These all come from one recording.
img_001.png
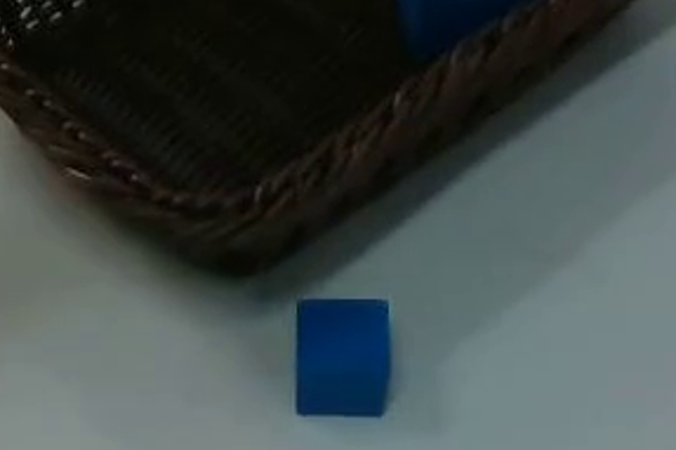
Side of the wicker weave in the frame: left.
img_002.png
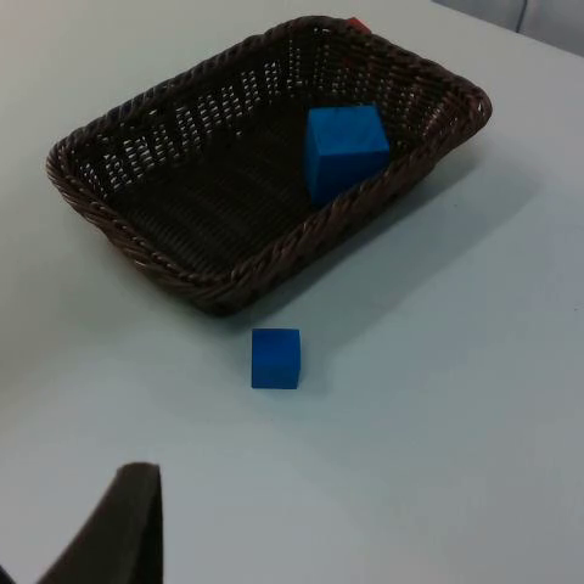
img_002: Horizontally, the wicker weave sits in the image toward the left.
